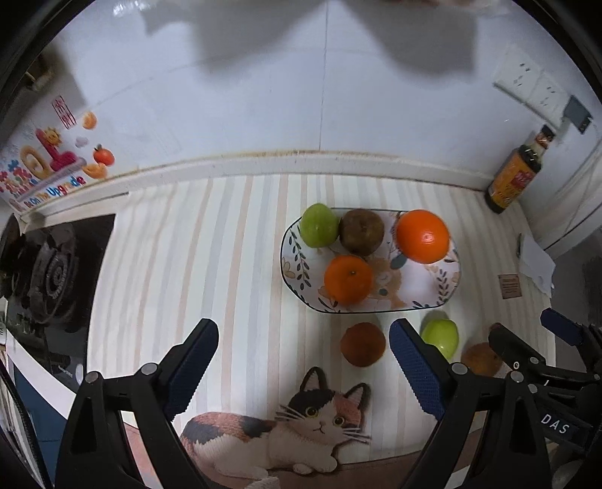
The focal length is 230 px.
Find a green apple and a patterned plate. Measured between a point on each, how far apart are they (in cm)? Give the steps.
Green apple: pixel (318, 226), depth ≈ 29.1 cm
Patterned plate: pixel (406, 284), depth ≈ 30.9 cm
Offset across the image ≈ 15.2 cm
Depth offset = 30.9 - 29.1 = 1.8 cm
Distance = √(offset across the image² + depth offset²) = √(15.2² + 1.8²) = 15.3 cm
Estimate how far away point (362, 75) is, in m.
0.229
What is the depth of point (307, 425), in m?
0.239
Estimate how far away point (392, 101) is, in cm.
26.3
